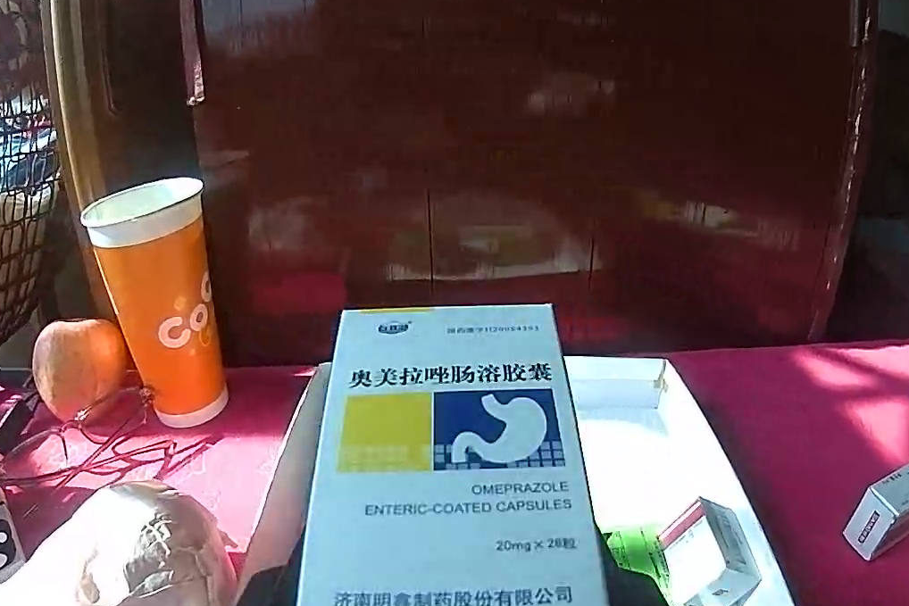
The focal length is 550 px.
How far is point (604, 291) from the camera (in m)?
0.43
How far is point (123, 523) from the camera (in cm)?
20.2
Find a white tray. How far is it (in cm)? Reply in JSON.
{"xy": [708, 452], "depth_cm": 30.5}
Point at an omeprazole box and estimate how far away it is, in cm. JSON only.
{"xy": [449, 479], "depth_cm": 9.6}
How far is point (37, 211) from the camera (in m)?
0.63
